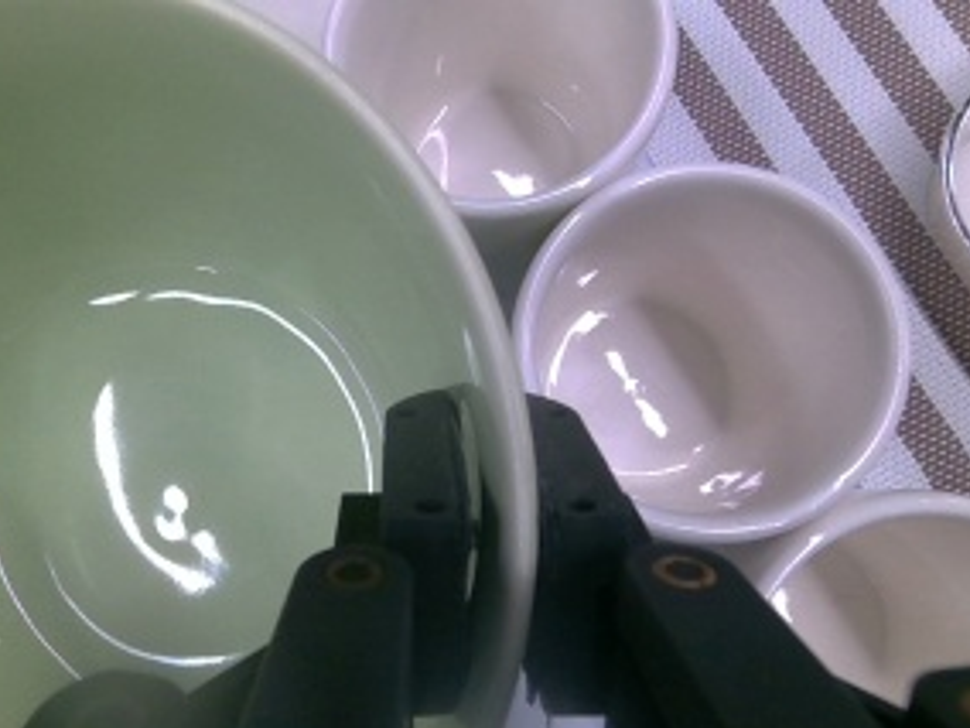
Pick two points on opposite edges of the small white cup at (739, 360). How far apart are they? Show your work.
Real size ≈ 6.2 cm
Edge pixels: (594, 195), (846, 483)
Size in the image = √((846 - 594)² + (483 - 195)²) = 383 px
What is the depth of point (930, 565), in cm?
13.0
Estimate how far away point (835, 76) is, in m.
0.19
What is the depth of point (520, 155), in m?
0.20
